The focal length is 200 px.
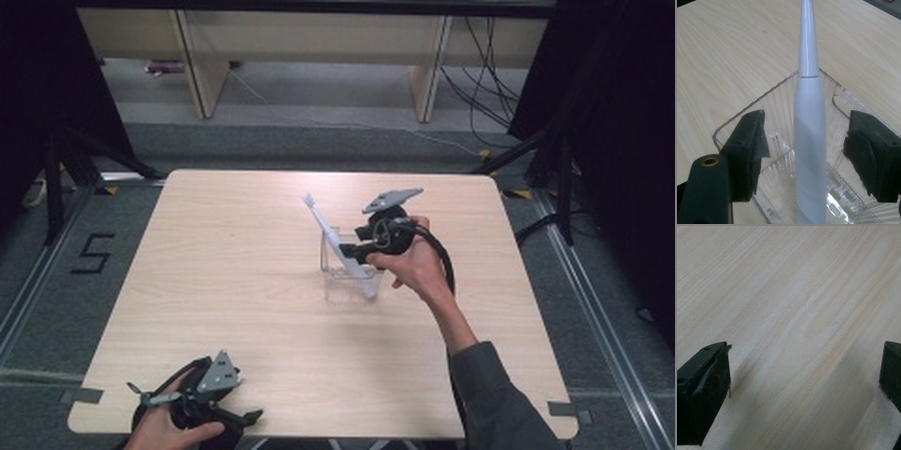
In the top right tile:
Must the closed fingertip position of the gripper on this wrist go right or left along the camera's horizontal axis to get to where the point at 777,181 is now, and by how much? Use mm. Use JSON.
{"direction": "left", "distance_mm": 21}

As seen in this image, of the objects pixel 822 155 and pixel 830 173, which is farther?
pixel 830 173

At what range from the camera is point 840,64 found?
1.013 feet

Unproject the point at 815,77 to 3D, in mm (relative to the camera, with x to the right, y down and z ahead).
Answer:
(16, -22, 126)

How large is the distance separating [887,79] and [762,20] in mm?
243

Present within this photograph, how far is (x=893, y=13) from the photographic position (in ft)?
4.34

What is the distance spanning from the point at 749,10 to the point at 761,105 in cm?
32.0

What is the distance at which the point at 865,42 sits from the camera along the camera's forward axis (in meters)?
0.33

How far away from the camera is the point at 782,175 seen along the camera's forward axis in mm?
224

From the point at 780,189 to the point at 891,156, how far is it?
168 millimetres

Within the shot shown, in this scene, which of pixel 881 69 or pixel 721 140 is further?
pixel 881 69

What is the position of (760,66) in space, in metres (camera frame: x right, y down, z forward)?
(-0.044, -0.070, 0.314)

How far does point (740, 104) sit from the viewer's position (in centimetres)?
27.8

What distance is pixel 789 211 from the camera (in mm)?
205

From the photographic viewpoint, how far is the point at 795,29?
14.15 inches

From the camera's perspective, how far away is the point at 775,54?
0.33m

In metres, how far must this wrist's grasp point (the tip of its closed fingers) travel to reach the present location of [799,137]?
0.02

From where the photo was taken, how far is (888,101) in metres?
0.27

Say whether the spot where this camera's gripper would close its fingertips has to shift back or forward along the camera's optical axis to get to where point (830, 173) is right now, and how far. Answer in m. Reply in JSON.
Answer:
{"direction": "forward", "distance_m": 0.109}

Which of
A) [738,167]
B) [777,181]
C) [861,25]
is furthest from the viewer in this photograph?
[861,25]

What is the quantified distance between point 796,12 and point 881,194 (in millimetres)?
383

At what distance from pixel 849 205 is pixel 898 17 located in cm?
145.6

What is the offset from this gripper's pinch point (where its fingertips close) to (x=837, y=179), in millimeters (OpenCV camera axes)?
(43, 66, 105)

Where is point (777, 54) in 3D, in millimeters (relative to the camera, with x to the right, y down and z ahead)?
(-19, -92, 327)

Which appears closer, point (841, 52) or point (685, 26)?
point (841, 52)

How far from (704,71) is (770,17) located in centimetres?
16.5

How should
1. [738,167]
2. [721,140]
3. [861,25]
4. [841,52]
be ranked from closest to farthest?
[738,167], [721,140], [841,52], [861,25]
